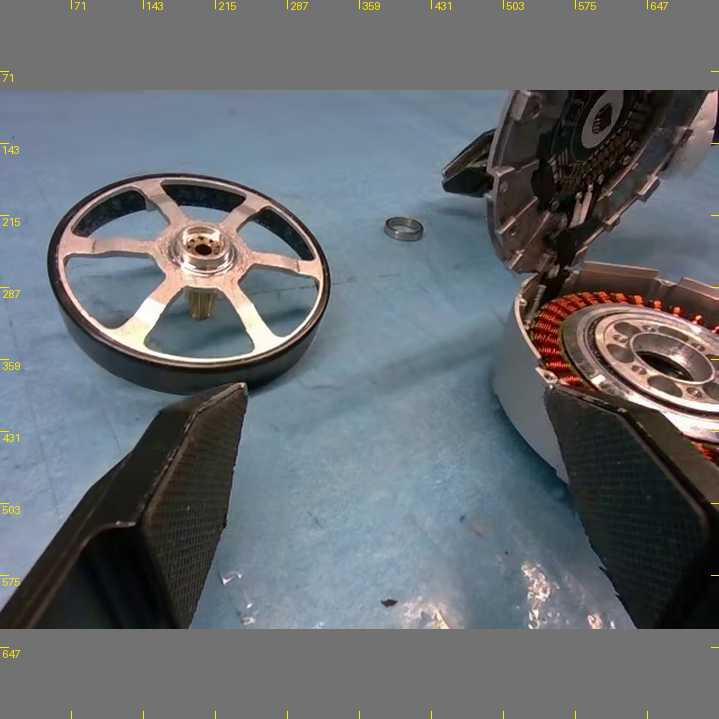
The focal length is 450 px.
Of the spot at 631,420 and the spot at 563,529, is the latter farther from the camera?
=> yes
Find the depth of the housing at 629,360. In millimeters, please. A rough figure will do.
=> 130 mm
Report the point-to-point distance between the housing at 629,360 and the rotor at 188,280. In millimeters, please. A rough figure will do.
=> 134 mm
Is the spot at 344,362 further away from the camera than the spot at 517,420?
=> yes
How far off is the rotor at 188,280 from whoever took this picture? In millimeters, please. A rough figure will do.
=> 134 mm
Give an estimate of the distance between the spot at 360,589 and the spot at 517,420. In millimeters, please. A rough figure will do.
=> 66 mm
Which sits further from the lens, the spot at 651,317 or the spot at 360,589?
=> the spot at 651,317
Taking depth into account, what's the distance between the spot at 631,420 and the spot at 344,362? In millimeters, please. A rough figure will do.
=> 95 mm
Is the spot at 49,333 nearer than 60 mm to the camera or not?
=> no
